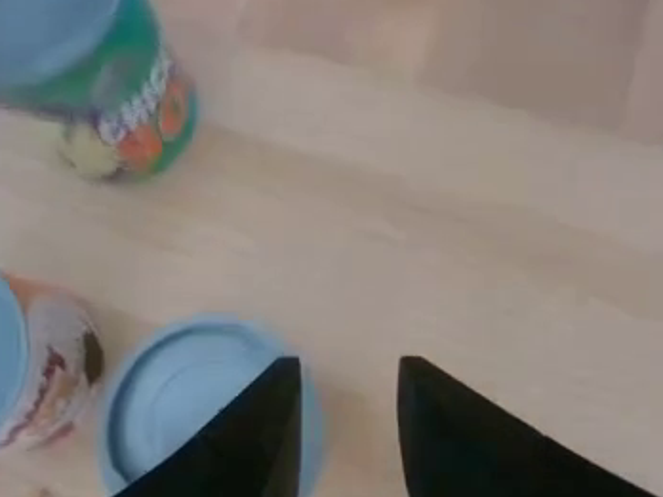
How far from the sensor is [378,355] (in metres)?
0.23

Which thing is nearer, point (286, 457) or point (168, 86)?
point (286, 457)

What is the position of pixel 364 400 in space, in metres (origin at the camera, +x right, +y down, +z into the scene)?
(0.012, 0.055, 0.221)

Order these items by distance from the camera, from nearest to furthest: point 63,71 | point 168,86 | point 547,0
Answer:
point 63,71
point 168,86
point 547,0

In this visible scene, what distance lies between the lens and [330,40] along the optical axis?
0.31m

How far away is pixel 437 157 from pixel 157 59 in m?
0.11

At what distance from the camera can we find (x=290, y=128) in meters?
0.25

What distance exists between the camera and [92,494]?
0.704ft

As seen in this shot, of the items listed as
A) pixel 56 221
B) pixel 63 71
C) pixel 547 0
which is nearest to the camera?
pixel 63 71

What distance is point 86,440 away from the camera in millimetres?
219

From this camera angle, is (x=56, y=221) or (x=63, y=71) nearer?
(x=63, y=71)

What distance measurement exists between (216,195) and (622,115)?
190 mm

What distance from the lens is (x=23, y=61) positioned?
171 mm

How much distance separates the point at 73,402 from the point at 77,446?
0.90 inches

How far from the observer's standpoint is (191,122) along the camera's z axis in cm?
24.6

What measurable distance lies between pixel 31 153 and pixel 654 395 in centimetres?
25.6

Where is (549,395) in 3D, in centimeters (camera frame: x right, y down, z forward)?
(7.6, 5.2, 22.1)

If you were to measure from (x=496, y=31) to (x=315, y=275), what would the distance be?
0.525ft

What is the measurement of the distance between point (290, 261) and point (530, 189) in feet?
0.31

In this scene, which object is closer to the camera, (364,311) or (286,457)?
(286,457)

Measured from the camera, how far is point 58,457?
0.22m

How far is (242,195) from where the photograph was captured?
0.24 meters

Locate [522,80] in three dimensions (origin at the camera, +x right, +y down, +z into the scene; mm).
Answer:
(89, -79, 300)
